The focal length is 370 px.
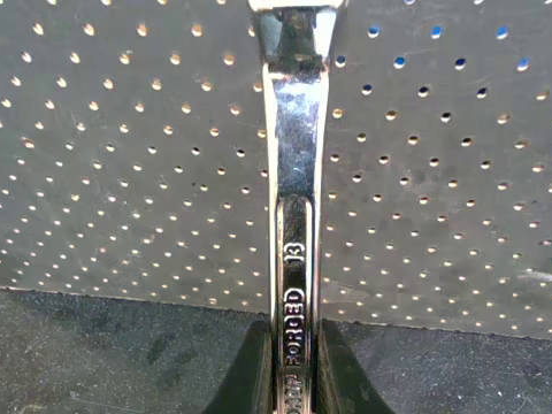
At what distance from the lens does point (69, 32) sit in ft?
0.582

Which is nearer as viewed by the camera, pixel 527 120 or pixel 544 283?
pixel 527 120

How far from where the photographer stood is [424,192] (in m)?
0.206

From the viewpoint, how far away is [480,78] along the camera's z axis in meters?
0.162

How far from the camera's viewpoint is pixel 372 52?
163 mm

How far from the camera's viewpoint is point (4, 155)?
0.235m

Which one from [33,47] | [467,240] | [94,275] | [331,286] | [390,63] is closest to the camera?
[390,63]

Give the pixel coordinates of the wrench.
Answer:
(296,196)

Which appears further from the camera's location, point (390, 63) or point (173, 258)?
point (173, 258)

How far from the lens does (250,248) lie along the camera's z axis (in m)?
0.260

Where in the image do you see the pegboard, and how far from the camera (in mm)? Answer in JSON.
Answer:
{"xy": [97, 161], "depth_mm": 228}

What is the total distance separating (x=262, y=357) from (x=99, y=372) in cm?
26.1

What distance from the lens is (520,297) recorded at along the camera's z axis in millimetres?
251

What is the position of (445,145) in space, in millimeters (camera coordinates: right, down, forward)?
(86, -31, 185)

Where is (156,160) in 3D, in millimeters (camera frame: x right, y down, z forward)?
(-69, -27, 220)

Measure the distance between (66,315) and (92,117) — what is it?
198mm

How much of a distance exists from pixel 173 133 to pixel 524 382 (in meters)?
0.291

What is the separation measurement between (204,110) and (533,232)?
0.654 feet

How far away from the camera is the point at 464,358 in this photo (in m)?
0.273
